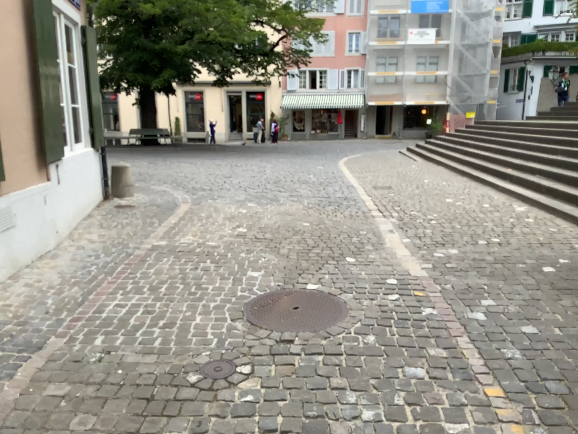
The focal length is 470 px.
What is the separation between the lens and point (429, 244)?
14.9 ft

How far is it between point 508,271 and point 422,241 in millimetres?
944

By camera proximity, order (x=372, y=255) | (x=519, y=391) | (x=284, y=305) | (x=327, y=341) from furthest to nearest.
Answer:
(x=372, y=255), (x=284, y=305), (x=327, y=341), (x=519, y=391)

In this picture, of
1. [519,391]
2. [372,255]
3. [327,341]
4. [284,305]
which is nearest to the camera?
[519,391]

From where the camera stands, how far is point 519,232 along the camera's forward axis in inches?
193

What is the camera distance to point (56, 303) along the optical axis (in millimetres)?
3219

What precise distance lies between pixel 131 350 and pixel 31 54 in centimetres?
291

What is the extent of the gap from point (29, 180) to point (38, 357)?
213 cm

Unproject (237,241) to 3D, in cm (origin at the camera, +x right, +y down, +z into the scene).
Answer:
(-46, 24, 461)

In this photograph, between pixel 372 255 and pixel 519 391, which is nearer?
pixel 519 391

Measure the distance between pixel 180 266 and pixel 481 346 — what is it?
235 cm

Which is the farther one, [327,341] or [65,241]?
[65,241]

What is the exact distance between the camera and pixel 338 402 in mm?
2188

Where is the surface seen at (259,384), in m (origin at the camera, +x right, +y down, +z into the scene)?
(-0.12, 0.82, 2.33)

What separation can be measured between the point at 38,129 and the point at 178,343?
261cm

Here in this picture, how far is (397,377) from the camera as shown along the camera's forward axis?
94.1 inches

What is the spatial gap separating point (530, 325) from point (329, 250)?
1876 millimetres

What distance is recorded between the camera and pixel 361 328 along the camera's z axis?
2.90 meters

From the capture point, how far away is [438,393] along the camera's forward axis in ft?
7.39

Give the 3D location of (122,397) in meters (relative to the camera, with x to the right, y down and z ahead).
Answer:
(-0.76, 0.85, 2.22)

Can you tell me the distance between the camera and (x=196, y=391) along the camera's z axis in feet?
7.48

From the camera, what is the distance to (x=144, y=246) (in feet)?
14.5
